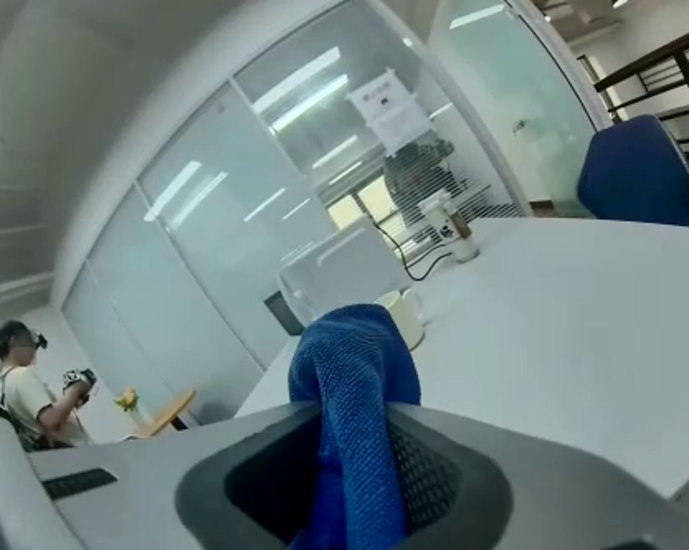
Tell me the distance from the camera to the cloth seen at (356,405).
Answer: 8.1 centimetres.
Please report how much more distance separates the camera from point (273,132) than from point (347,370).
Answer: 135.2 centimetres.
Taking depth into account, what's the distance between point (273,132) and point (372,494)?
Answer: 174.9 centimetres.
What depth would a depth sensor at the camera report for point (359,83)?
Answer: 131.9 centimetres.
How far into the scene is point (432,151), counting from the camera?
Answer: 136.9 centimetres.
